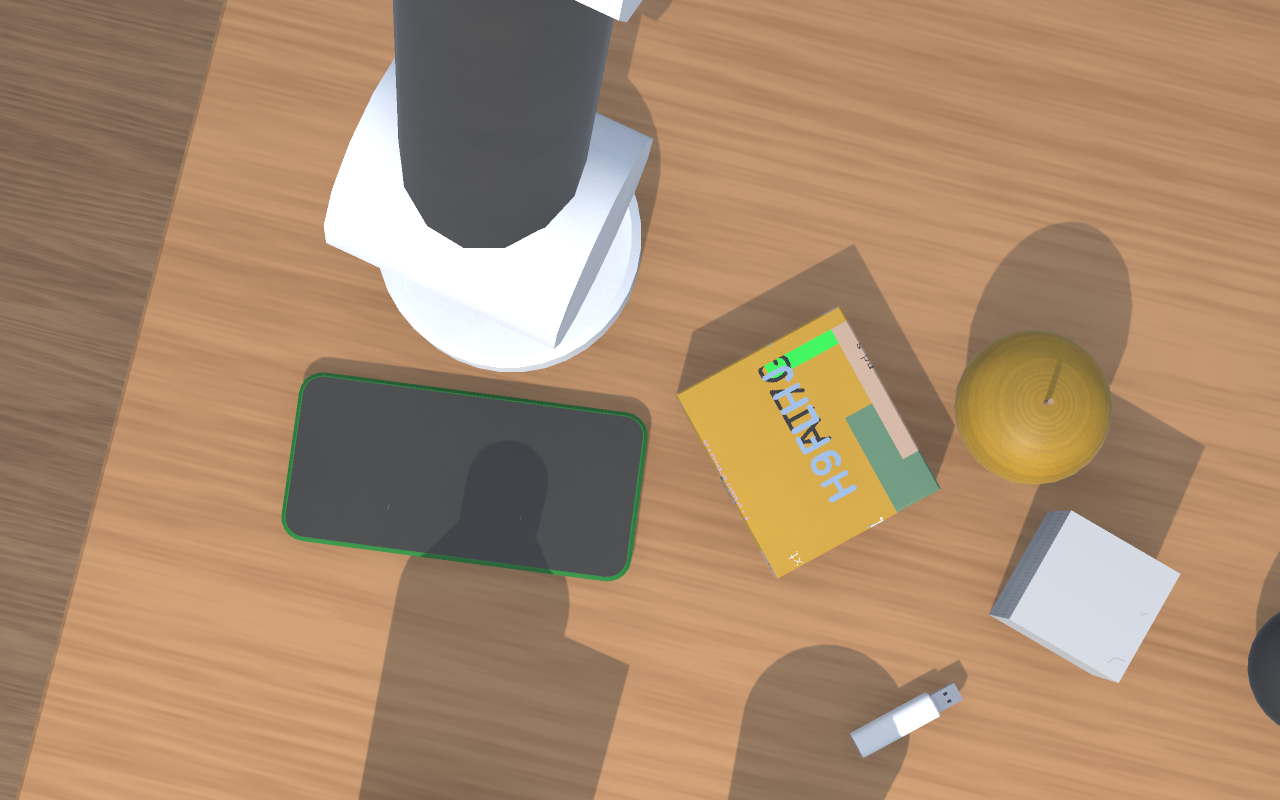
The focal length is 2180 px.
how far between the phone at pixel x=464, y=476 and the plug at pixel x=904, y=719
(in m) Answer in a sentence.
The distance separating the phone at pixel x=464, y=476 and the plug at pixel x=904, y=719 is roughly 0.214 metres.
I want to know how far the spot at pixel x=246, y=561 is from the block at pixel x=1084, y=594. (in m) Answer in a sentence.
distance from the spot at pixel x=246, y=561 to the block at pixel x=1084, y=594 is roughly 0.356 metres
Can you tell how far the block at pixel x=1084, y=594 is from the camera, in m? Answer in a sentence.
The estimated depth of the block at pixel x=1084, y=594 from the camera is 0.893 metres.
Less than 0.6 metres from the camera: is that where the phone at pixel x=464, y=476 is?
no
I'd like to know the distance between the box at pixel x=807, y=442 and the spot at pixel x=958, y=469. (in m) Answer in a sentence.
The Euclidean distance from the box at pixel x=807, y=442 to the spot at pixel x=958, y=469 measures 0.074 metres.
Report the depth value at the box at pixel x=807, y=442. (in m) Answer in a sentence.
The box at pixel x=807, y=442 lies at roughly 0.921 metres from the camera.
